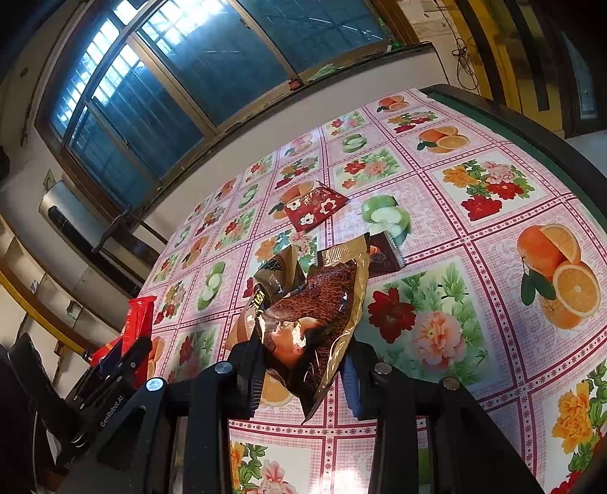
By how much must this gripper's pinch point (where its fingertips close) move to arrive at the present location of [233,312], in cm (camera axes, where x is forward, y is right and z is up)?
(12.5, -7.6, -2.1)

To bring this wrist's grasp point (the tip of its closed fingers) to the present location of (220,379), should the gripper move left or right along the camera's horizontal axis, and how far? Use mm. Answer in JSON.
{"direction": "left", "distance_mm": 28}

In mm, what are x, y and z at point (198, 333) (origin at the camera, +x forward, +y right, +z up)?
(265, -128, -90)

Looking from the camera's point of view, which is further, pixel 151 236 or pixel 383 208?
pixel 151 236

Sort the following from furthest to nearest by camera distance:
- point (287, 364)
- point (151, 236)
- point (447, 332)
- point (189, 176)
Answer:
point (151, 236) → point (189, 176) → point (447, 332) → point (287, 364)

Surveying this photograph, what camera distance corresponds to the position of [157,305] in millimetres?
406

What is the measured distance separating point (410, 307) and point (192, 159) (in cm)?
154.2

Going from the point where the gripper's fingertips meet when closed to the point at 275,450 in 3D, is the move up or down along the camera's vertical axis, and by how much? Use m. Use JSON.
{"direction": "down", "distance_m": 0.099}

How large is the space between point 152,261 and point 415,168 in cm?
158.4

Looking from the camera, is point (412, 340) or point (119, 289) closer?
point (412, 340)

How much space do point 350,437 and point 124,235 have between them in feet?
5.469

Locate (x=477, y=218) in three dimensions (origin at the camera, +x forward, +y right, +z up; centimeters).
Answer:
(15.5, 15.3, 3.8)

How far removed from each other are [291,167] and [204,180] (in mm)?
1147

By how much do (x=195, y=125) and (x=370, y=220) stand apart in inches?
61.39

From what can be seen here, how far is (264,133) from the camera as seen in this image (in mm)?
1145

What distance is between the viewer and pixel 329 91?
94.8 cm

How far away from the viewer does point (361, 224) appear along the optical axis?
23.4 cm

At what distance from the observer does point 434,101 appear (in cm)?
34.0

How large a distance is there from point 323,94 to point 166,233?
5.153 feet

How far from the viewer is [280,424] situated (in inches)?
5.55

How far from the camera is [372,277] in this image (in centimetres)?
18.3

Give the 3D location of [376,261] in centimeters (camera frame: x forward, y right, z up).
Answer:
(18.4, 6.3, 0.1)

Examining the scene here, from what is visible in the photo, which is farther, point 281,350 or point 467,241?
point 467,241

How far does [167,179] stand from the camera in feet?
4.798

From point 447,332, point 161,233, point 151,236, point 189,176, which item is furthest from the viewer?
point 161,233

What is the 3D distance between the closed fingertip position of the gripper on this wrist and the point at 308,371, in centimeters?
4.1

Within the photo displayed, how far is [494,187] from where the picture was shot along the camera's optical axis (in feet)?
0.521
